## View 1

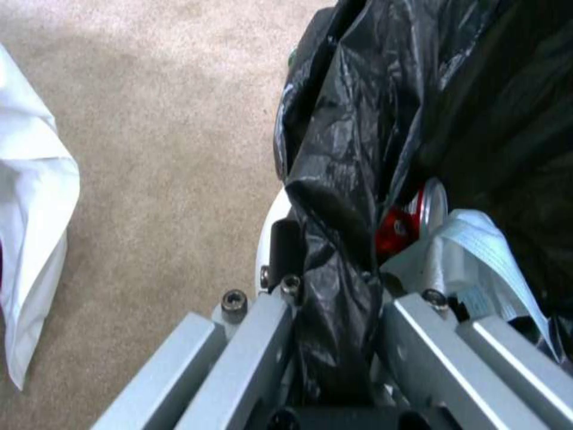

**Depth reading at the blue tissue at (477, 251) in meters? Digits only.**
0.167

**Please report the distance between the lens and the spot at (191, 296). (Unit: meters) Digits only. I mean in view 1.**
0.462

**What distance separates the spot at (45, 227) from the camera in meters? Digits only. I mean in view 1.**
0.351

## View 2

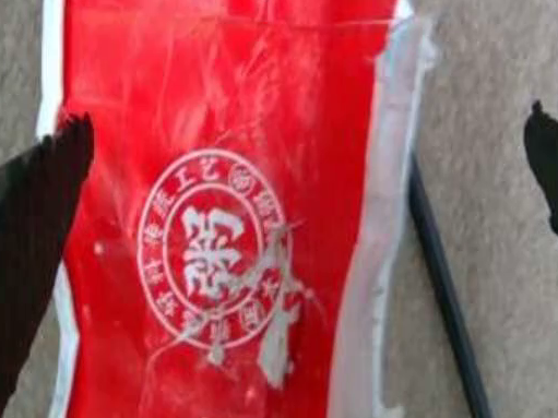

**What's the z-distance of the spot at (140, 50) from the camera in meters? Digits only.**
0.145

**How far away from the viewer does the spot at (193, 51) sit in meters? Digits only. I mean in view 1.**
0.802

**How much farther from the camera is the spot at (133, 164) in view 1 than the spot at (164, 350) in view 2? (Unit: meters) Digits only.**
0.427

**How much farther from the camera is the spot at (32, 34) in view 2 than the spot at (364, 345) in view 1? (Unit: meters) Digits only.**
0.070

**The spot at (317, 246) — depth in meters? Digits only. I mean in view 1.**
0.095

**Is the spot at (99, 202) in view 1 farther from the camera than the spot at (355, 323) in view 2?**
Yes.

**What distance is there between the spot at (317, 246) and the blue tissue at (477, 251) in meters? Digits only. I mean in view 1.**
0.125

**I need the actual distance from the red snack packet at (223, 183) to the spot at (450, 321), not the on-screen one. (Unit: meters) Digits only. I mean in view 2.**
0.079

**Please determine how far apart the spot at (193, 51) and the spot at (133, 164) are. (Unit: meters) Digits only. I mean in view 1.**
0.345

